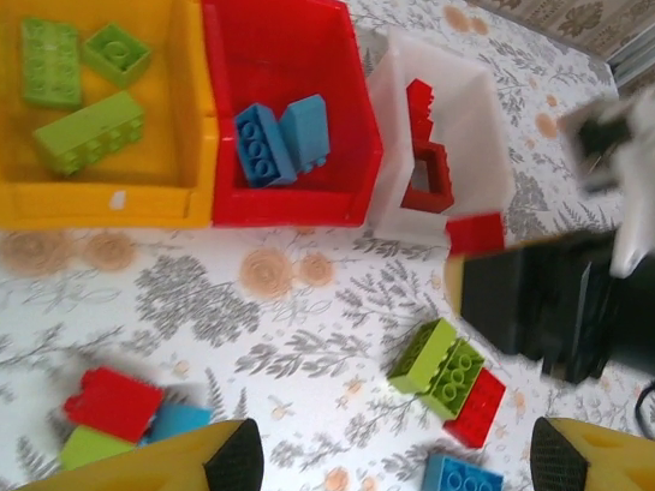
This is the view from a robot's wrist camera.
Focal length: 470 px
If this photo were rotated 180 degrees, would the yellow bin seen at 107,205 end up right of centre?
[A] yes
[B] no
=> A
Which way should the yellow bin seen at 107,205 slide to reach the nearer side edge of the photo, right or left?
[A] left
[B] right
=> A
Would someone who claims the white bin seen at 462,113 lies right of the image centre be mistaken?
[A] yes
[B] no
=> B
